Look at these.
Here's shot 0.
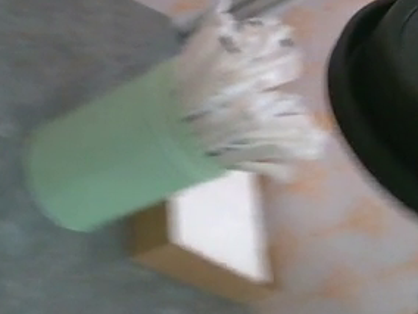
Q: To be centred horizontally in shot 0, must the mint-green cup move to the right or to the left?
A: Right
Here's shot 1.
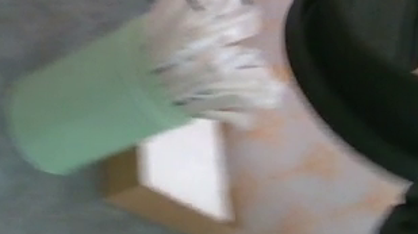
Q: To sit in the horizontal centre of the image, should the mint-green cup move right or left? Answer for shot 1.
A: Right
